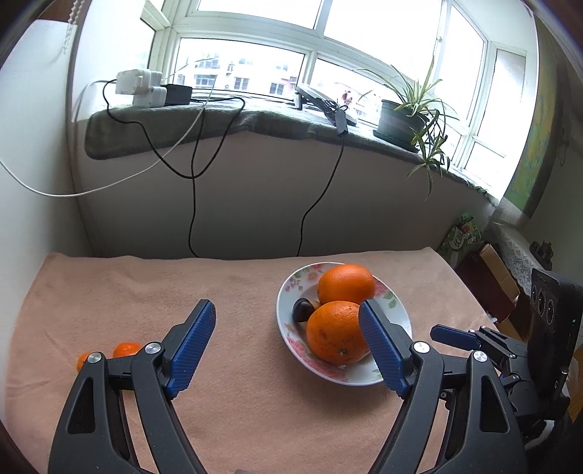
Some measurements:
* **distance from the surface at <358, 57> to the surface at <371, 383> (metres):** 1.352
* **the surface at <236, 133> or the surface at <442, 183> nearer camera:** surface at <236, 133>
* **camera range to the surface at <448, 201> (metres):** 0.626
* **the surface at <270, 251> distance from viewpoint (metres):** 0.511
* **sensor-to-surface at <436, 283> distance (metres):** 0.382
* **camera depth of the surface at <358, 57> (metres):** 0.853
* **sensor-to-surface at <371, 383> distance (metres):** 0.178
